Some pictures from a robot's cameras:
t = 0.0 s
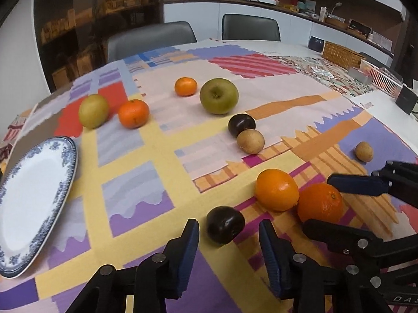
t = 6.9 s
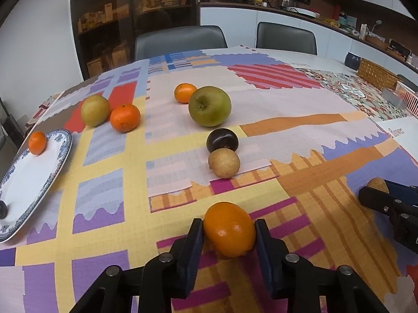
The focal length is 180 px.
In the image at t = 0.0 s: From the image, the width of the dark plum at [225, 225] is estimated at 28 millimetres.
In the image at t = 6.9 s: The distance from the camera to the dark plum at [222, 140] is 163 millimetres.
